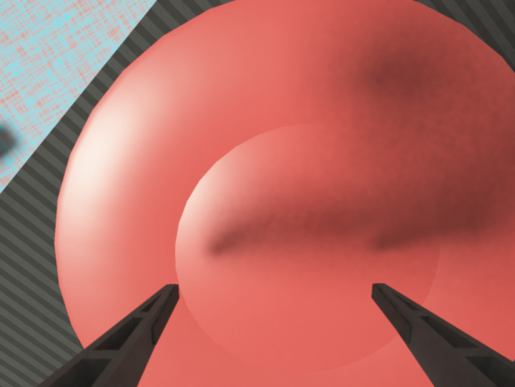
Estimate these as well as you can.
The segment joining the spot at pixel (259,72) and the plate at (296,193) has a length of 6 centimetres.
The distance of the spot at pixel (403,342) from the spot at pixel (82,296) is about 19 centimetres.
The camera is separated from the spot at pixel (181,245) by 14 centimetres.
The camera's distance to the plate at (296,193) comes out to 14 centimetres.
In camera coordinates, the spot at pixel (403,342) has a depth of 16 centimetres.
